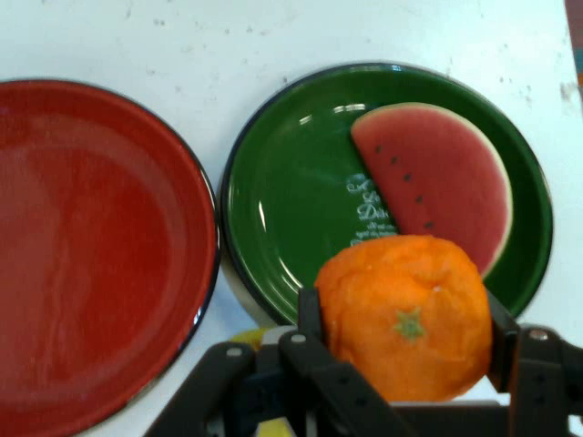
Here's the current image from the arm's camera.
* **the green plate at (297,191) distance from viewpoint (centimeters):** 39.8
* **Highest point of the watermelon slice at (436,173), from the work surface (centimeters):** 5.3
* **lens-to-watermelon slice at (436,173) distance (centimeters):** 37.3
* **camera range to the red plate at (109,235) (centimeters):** 37.7
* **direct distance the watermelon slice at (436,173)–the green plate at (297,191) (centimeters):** 9.8
